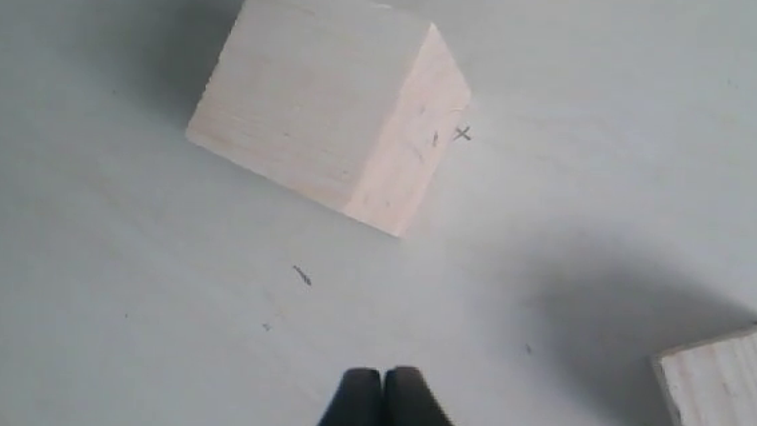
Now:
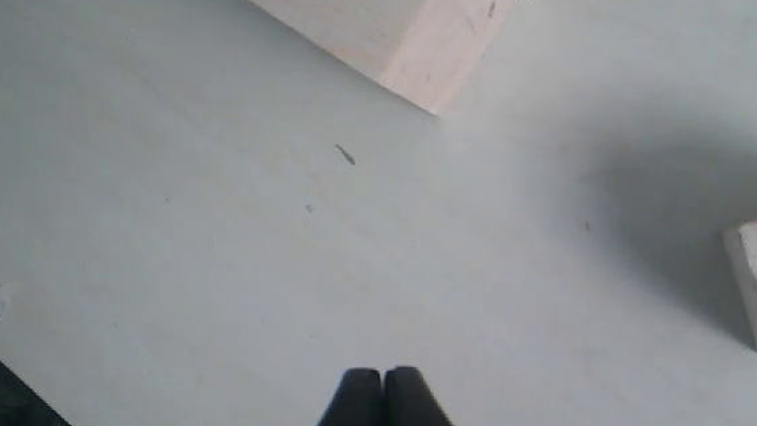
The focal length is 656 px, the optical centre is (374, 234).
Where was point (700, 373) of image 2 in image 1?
out of view
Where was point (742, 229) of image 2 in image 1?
[662, 360]
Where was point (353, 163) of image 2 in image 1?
[309, 284]
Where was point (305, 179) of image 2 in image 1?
[262, 298]
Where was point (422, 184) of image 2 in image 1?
[375, 306]
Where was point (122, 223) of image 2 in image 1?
[78, 338]
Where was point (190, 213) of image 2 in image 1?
[148, 328]
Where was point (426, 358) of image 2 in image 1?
out of view
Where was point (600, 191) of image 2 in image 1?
[539, 317]
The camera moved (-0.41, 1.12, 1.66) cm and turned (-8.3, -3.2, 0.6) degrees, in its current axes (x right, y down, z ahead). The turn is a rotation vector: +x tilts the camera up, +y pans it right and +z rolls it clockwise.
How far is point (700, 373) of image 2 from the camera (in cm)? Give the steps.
Match in image 1: out of view, so can't triangulate
Depth ~ 26.1 cm
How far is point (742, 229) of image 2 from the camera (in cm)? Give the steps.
Match in image 1: (662, 360)
Lens distortion: small
Without the rotation = (662, 360) rotated by (8.3, 3.2, -0.6) degrees = (702, 262)
Parallax in x = 702 - 742 = -40 px
Pixels from centre = 702 - 374 = 328 px
Depth = (focal length * move right - pixels from centre * move ahead) / parallax = (656 * (-0.41) - 328 * 1.66) / (-40) = (-268.96 - 544.48) / (-40) = -813.44 / (-40) = 20.3 cm
